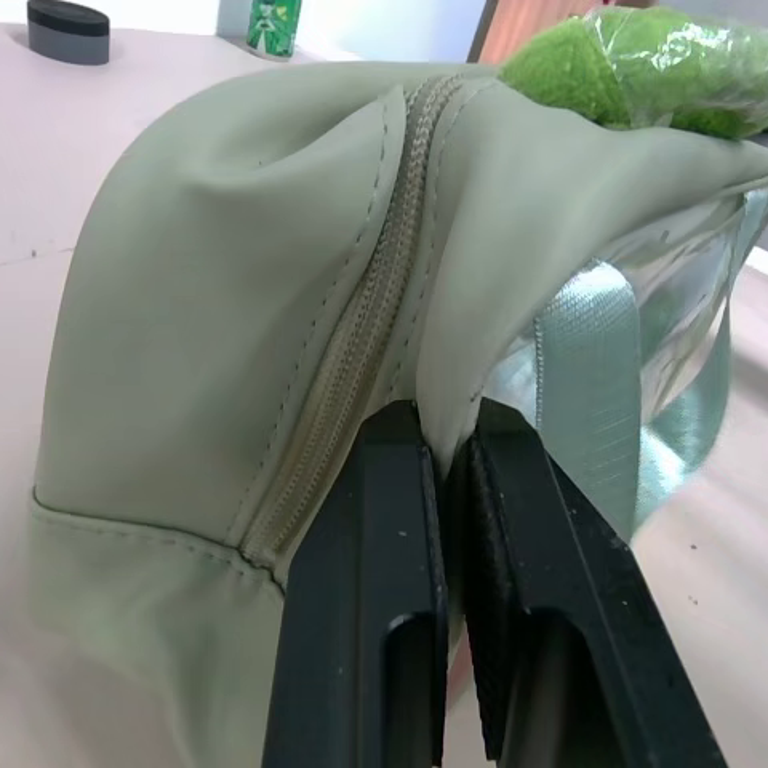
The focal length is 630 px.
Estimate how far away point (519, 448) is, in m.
0.074
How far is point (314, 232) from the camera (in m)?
0.097
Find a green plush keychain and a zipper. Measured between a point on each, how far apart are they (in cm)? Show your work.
Green plush keychain: pixel (628, 68), depth ~ 11.0 cm
Zipper: pixel (333, 415), depth ~ 10.5 cm
Difference across the image ~ 8.0 cm
Depth difference = 11.0 - 10.5 = 0.5 cm
Total distance = sqrt(difference across the image**2 + depth difference**2) = sqrt(8.0**2 + 0.5**2) = 8.0 cm
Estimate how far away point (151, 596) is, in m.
0.125
